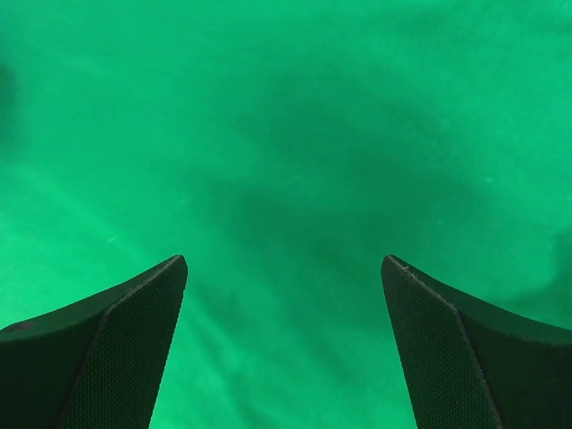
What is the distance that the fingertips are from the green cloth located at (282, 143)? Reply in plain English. The fingertips are 6.9 centimeters from the green cloth.
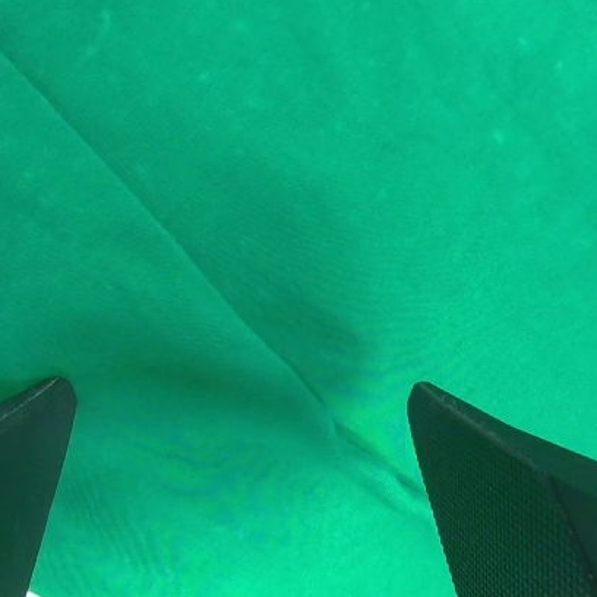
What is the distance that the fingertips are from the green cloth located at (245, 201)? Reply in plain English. The fingertips are 4.9 centimeters from the green cloth.
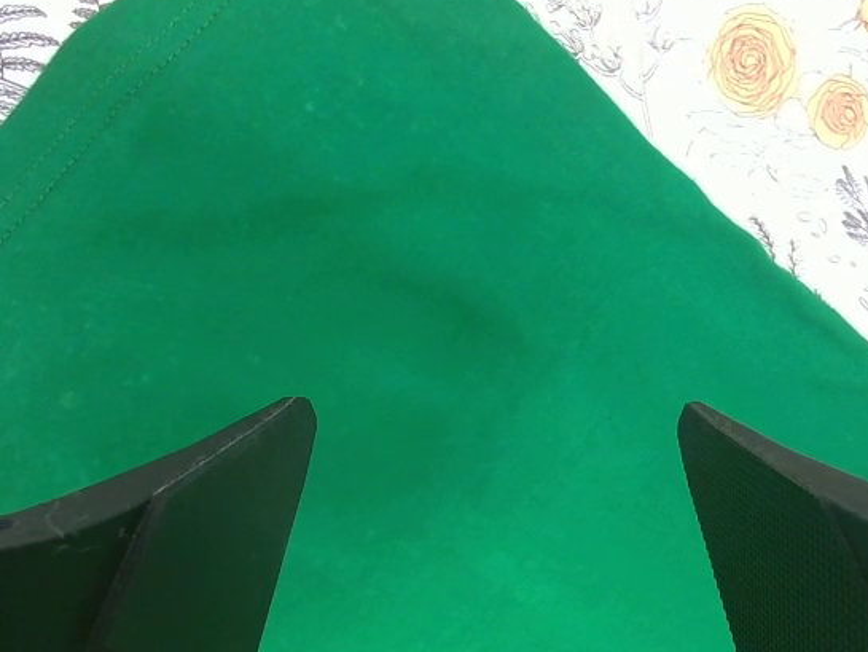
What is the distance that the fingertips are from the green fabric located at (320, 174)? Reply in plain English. The fingertips are 9.8 centimeters from the green fabric located at (320, 174).
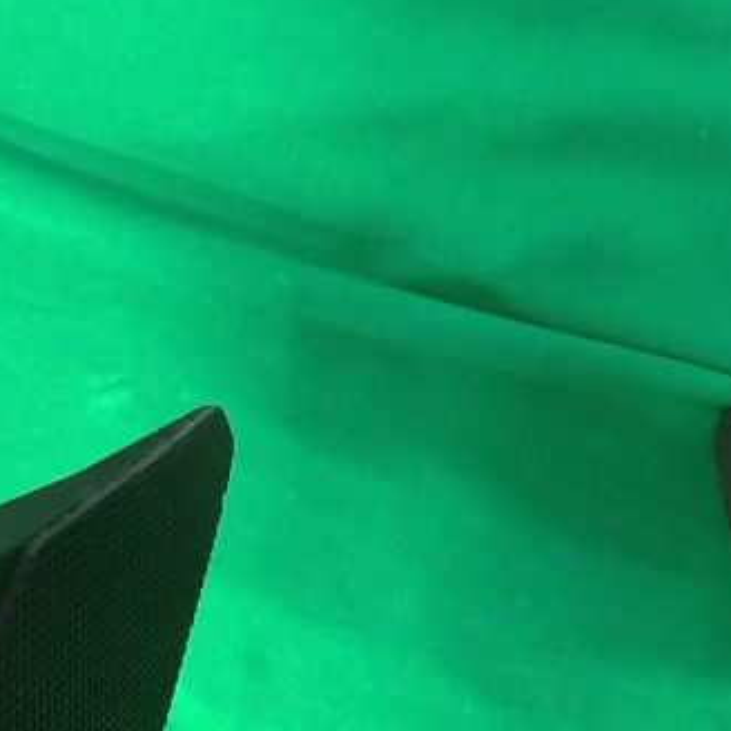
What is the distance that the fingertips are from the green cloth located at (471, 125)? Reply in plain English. The fingertips are 5.1 centimeters from the green cloth.
